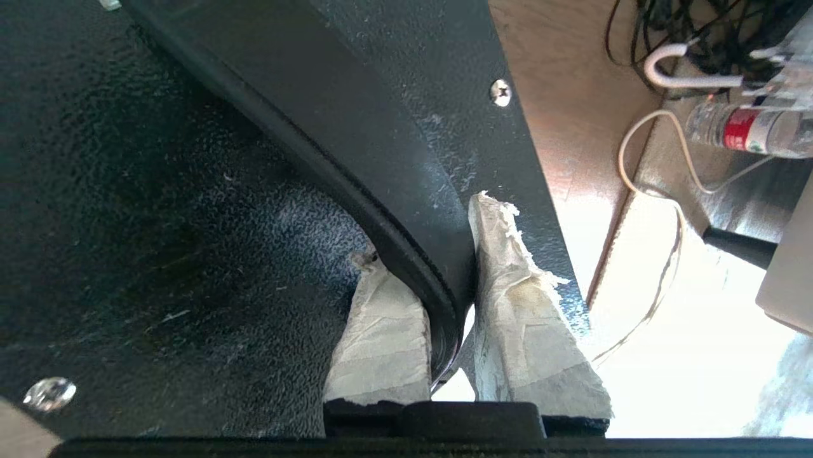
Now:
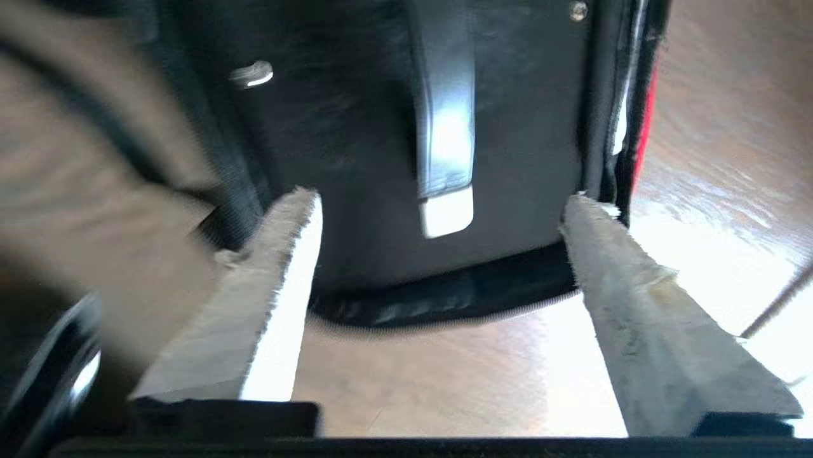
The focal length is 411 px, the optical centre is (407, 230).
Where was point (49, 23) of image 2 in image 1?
out of view
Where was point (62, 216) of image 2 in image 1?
out of view
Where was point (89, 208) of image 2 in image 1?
out of view
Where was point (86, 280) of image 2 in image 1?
out of view
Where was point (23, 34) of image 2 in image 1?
out of view
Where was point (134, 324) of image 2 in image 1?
out of view
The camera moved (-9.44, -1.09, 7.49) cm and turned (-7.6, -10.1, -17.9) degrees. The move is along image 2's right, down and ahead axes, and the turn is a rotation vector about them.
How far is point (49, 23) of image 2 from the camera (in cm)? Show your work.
Match in image 1: out of view, so can't triangulate
Estimated depth ≈ 27.1 cm
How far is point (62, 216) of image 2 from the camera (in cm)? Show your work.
Match in image 1: out of view, so can't triangulate
Estimated depth ≈ 33.3 cm
